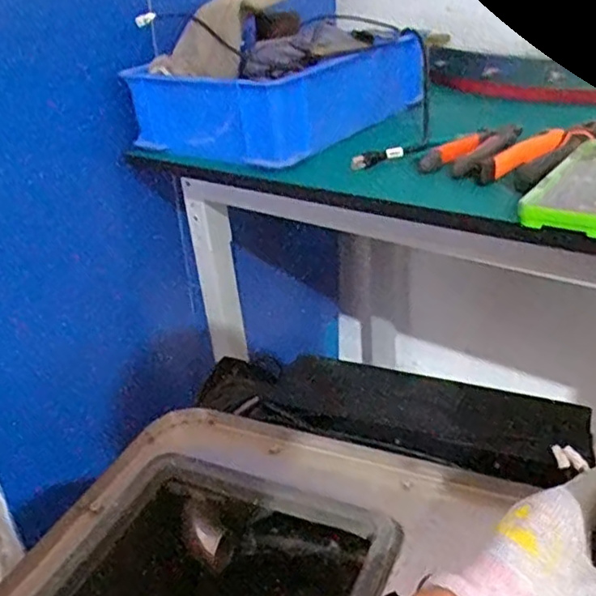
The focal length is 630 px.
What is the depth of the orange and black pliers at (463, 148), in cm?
66.5
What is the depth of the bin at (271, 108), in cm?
79.5
